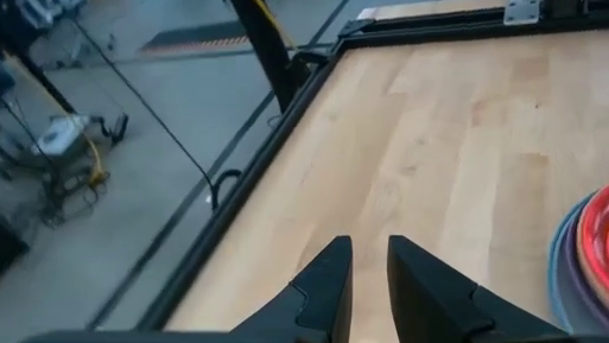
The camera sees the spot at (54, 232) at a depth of 2.410 m.
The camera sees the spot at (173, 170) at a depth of 2.442 m.
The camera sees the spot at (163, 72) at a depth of 3.614 m.
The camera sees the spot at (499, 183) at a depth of 0.401 m.
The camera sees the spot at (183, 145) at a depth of 2.583 m.
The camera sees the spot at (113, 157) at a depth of 2.828 m.
